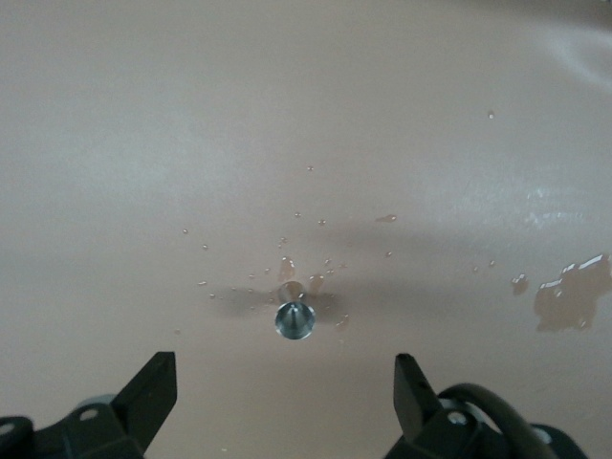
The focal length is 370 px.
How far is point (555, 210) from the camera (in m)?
0.572
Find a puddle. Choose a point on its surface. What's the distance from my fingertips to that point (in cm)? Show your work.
Where the fingertips would meet: pixel (285, 373), depth: about 16.4 cm
Puddle: pixel (573, 295), depth: about 58.8 cm
Forward = object depth - fingertip depth = 58.8 - 16.4 = 42.4 cm
Right of the fingertips: about 43.4 cm
Down from the fingertips: about 3.8 cm
Straight-line distance = sqrt(forward^2 + right^2 + down^2) = sqrt(42.4^2 + 43.4^2 + 3.8^2) = 60.8 cm
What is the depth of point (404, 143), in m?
0.543
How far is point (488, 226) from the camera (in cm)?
56.5
